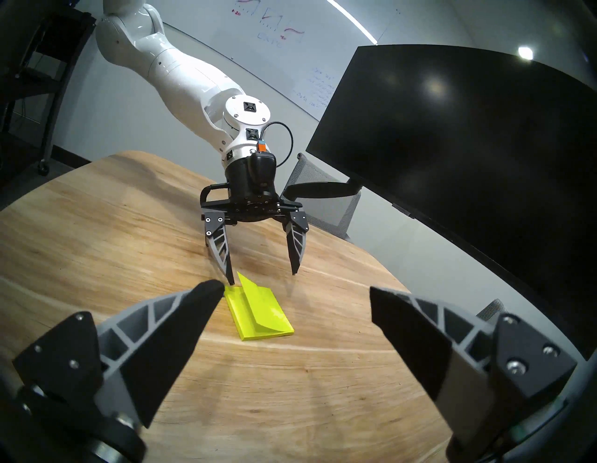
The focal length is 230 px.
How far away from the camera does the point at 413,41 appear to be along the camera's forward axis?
177.1 centimetres

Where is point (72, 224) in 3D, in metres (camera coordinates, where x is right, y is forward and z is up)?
(-0.257, 0.219, 0.002)

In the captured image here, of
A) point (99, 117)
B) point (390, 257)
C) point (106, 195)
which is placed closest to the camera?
point (106, 195)

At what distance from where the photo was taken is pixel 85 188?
28.2cm

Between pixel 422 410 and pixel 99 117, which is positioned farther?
pixel 99 117

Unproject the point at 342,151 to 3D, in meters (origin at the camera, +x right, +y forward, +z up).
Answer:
(0.126, 0.594, 0.201)

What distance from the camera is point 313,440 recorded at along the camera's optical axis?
0.567ft

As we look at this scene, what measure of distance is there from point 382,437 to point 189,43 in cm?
200.0

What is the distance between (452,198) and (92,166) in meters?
0.628

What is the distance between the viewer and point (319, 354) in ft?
0.916

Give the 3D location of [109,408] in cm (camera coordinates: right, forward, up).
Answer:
(-4.3, 3.9, -4.2)

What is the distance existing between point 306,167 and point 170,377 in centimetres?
108.2

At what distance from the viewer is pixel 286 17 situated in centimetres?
141.1

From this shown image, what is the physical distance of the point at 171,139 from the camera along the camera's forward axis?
1.599 metres

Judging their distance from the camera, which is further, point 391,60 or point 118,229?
point 391,60

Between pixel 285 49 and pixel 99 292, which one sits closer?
pixel 99 292

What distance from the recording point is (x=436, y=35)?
5.855 feet

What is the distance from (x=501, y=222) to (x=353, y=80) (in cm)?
52.7

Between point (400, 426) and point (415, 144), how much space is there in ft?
1.557

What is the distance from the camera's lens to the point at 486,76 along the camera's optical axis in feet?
1.072

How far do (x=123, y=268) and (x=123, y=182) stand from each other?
21.5 centimetres

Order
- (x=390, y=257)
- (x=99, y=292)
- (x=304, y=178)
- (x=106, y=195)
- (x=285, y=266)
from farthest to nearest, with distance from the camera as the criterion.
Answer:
(x=390, y=257) > (x=304, y=178) > (x=285, y=266) > (x=106, y=195) > (x=99, y=292)

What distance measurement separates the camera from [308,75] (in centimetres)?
167.2
